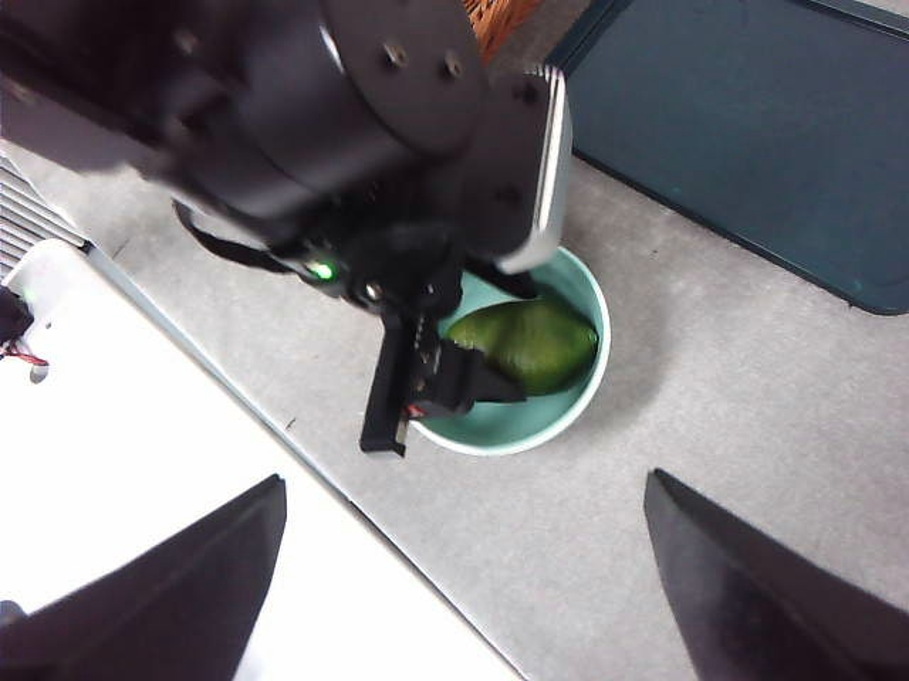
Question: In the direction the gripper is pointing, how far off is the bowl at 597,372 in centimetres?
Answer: 17.8 cm

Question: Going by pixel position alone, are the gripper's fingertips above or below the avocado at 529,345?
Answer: Below

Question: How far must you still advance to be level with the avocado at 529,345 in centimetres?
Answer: 19.6 cm

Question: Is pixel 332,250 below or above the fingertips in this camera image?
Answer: Above

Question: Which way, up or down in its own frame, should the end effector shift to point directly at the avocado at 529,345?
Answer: Down

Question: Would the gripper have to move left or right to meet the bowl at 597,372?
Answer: Right

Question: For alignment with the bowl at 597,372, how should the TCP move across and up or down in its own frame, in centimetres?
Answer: Right: 6.3 cm and down: 5.5 cm

